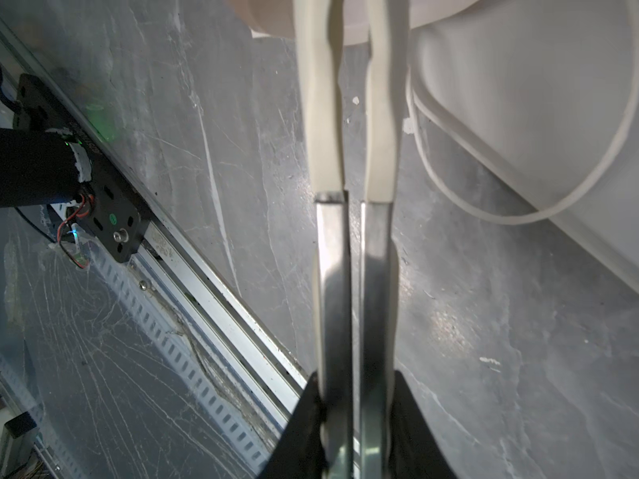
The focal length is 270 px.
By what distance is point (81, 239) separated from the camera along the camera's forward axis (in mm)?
312

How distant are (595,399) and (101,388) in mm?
507

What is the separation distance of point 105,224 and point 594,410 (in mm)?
415

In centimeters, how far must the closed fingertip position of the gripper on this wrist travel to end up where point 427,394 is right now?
12.4

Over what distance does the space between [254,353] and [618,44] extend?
0.993 ft

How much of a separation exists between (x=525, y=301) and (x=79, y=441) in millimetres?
604

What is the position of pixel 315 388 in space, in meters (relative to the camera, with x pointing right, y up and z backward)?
(-0.001, -0.041, -0.081)

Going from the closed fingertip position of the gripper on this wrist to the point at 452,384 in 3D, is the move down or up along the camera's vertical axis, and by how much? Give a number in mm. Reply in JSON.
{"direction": "down", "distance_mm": 45}

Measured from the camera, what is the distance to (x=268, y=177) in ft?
0.683

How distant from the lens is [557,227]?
127 millimetres

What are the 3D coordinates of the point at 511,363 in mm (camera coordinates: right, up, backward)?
(119, -72, -154)

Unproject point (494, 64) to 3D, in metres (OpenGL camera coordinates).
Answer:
(0.089, 0.084, -0.124)

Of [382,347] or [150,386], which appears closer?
[382,347]

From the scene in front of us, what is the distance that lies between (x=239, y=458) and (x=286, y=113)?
1.022ft

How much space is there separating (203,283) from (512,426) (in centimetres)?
26.5

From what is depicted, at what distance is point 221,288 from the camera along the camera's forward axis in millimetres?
257

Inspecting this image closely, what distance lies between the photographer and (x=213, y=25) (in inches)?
7.98

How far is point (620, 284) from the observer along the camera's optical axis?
0.120m

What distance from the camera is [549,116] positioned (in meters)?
0.118

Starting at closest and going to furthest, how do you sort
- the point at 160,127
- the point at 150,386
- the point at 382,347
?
the point at 382,347 < the point at 160,127 < the point at 150,386

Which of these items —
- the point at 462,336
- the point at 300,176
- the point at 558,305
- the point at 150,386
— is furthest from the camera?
the point at 150,386

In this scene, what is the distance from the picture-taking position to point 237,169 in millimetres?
221

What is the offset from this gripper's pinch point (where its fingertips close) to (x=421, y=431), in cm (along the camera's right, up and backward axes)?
(1.3, 0.3, 3.0)

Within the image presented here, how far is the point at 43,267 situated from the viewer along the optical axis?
0.387 meters

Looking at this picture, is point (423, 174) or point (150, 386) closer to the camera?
point (423, 174)

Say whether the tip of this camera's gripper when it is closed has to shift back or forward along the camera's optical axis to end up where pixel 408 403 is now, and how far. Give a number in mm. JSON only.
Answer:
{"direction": "back", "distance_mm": 21}
